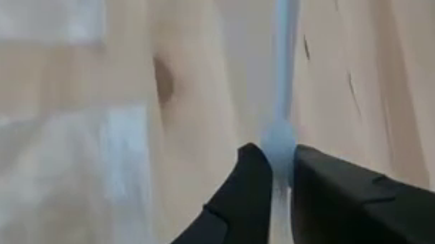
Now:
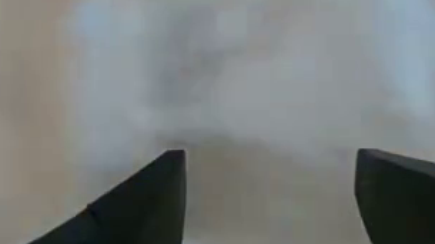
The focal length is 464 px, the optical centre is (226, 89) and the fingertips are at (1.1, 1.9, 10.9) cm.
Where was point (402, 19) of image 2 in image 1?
[119, 139]
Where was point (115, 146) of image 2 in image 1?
out of view
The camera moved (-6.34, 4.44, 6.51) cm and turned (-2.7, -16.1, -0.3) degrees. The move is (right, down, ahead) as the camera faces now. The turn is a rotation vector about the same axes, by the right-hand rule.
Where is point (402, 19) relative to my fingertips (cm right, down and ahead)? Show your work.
Match in image 1: (119, 139)
Lens distortion: small
Without the rotation = (119, 139) rotated by (2.7, 16.1, 0.3) degrees = (251, 116)
Shift in x = 251 - 402 = -151 px
Pixels from centre = 251 - 226 = 25 px
Depth = (focal length × move right - pixels from centre × move ahead) / shift = (464 × (-6.34) - 25 × 6.51) / (-151) = (-2941.76 - 162.75) / (-151) = -3104.51 / (-151) = 20.6 cm
Right of the camera = (x - centre x) × depth / focal length = (402 - 226) × 20.6 / 464 = 7.8 cm
Down from the camera = (y - centre y) × depth / focal length = (19 - 89) × 20.6 / 464 = -3.1 cm
From the fingertips = (right, down, depth) - fingertips = (7.8, -3.1, 20.6) - (1.1, 1.9, 10.9) = (6.7, -5.0, 9.7) cm
If I closed now, would that point be between the fingertips? no
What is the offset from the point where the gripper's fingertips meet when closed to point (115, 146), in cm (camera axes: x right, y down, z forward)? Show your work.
Match in image 1: out of view, so can't triangulate
Estimated depth ≈ 19.2 cm
Right of the camera = (x - centre x) × depth / focal length = (115 - 226) × 19.2 / 464 = -4.6 cm
Down from the camera = (y - centre y) × depth / focal length = (146 - 89) × 19.2 / 464 = 2.4 cm
From the fingertips = (right, down, depth) - fingertips = (-4.6, 2.4, 19.2) - (1.1, 1.9, 10.9) = (-5.7, 0.5, 8.3) cm
If I closed now, would that point be between the fingertips? no
